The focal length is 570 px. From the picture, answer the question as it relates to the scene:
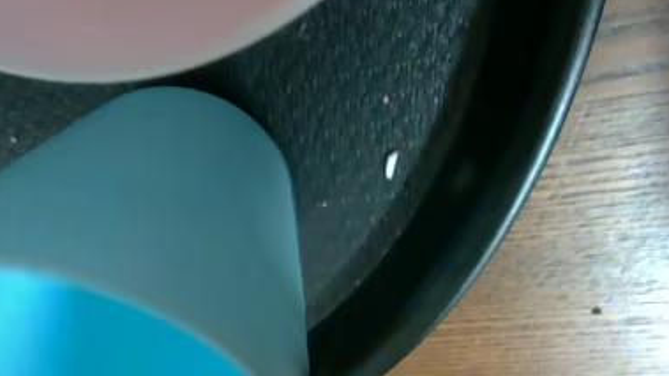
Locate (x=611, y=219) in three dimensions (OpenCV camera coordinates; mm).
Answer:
(71, 8, 151)

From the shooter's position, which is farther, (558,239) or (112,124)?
(558,239)

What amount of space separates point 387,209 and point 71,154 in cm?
8.1

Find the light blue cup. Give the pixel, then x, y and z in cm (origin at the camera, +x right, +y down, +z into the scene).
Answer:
(96,256), at (-3.1, 0.9, 7.3)

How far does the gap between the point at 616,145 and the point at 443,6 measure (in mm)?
55

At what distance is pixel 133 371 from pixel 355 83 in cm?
8.3

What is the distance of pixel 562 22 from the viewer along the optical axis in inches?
4.32

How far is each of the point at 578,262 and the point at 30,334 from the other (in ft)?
0.447

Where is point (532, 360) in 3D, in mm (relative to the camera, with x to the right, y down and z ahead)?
(60, 52, 177)

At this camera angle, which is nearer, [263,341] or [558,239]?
[263,341]

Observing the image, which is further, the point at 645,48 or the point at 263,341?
the point at 645,48

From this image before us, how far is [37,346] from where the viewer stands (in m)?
0.118

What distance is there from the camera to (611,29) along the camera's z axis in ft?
0.420

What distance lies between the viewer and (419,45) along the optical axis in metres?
0.130

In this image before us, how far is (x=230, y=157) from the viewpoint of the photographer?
11.8cm

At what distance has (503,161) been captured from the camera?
126mm

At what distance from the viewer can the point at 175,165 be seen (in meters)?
0.104

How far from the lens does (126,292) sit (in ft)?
0.230
